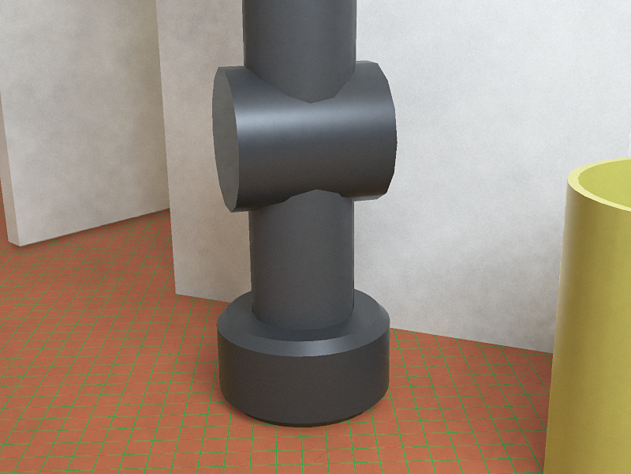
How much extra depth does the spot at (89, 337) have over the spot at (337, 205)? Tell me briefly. 9.0 centimeters behind.
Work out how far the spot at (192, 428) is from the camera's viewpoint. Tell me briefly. Close to 31.5 centimeters.
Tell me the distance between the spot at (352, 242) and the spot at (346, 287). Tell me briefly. My estimate is 1.7 centimeters.
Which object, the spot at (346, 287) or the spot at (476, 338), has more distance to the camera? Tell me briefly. That's the spot at (476, 338).
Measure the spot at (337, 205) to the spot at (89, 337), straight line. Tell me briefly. approx 15.6 centimeters
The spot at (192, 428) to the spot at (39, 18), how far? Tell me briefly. They're about 29.4 centimeters apart.
